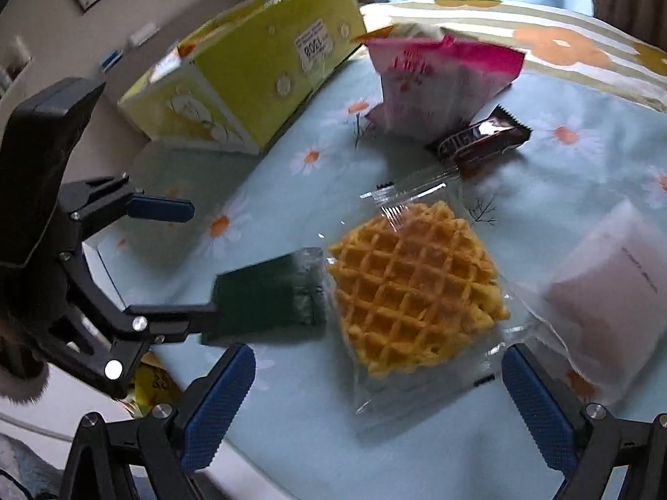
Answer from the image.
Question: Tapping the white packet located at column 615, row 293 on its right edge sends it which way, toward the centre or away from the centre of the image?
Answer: Toward the centre

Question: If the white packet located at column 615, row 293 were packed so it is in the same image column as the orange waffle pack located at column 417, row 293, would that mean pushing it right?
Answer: No

